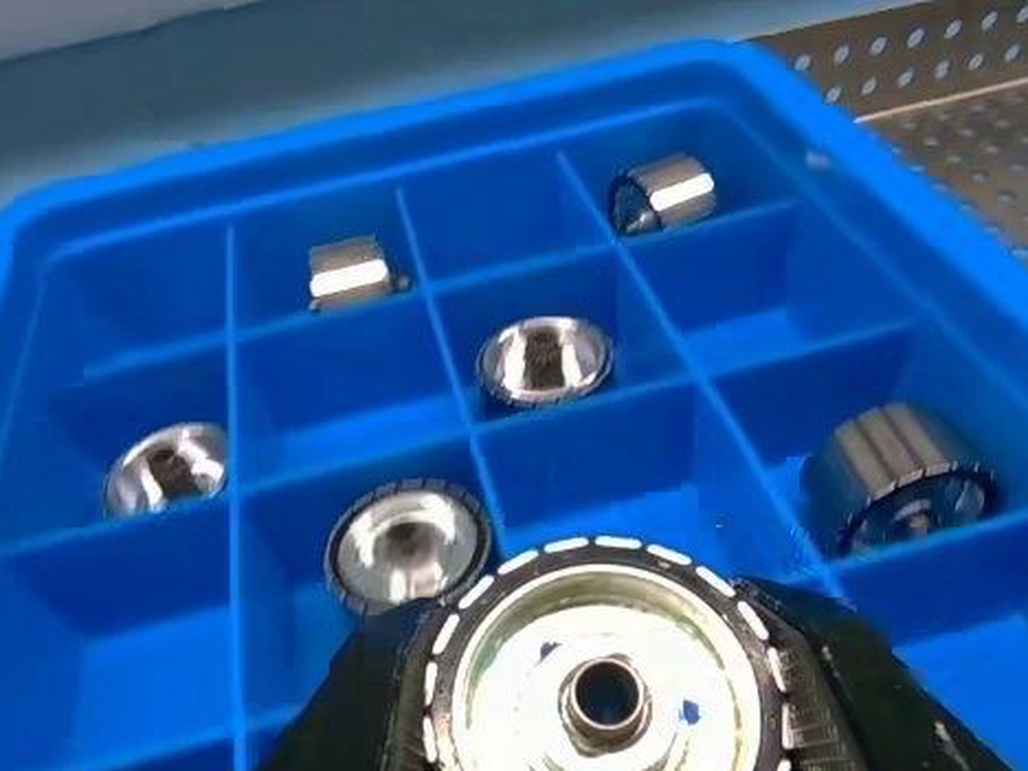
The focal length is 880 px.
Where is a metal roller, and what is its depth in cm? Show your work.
Pixel: (892, 479)
Endpoints: (806, 500), (972, 450)
Size in pixels = √((972 - 806)² + (500 - 450)²) = 173 px
True size ≈ 3.5 cm
Depth = focal length · true size / size in pixels = 880 · 3.5 / 173 = 17.8 cm
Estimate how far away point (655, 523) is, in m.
0.211
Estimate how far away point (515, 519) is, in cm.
20.9
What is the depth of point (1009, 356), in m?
0.166
